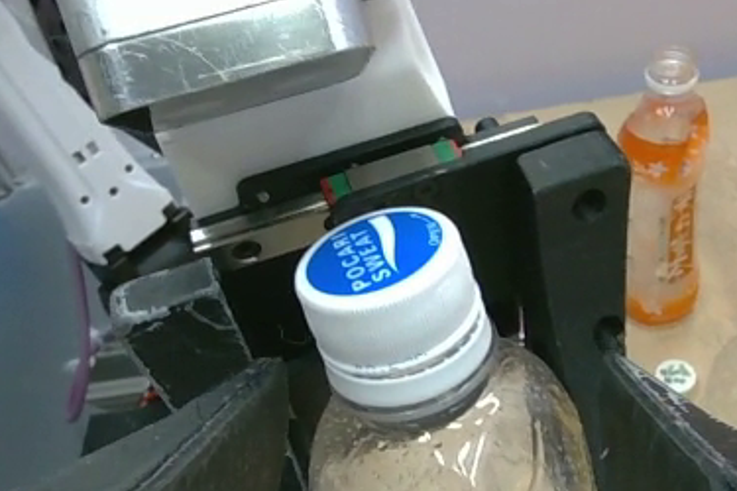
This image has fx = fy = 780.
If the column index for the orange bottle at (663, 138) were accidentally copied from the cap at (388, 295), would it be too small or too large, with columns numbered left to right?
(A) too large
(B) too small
B
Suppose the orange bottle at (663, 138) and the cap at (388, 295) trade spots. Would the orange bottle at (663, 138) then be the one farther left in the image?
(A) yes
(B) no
A
